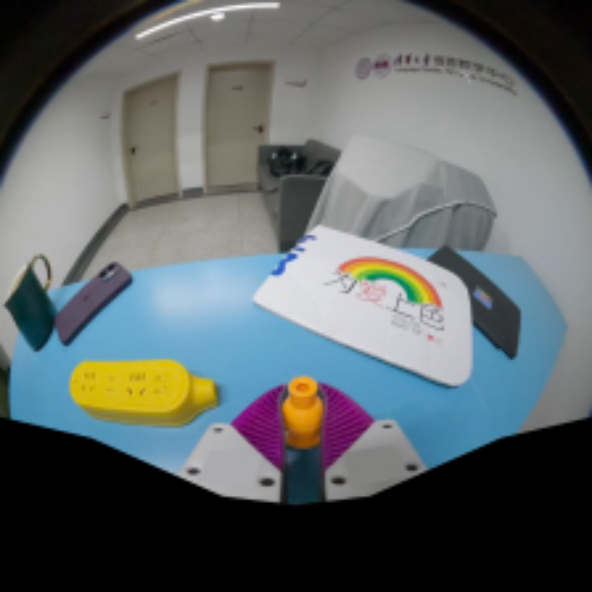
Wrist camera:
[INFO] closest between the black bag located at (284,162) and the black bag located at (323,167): the black bag located at (323,167)
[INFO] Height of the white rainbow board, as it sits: 2 centimetres
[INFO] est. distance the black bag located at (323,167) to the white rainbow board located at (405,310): 194 centimetres
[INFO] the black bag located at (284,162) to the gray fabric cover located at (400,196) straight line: 198 centimetres
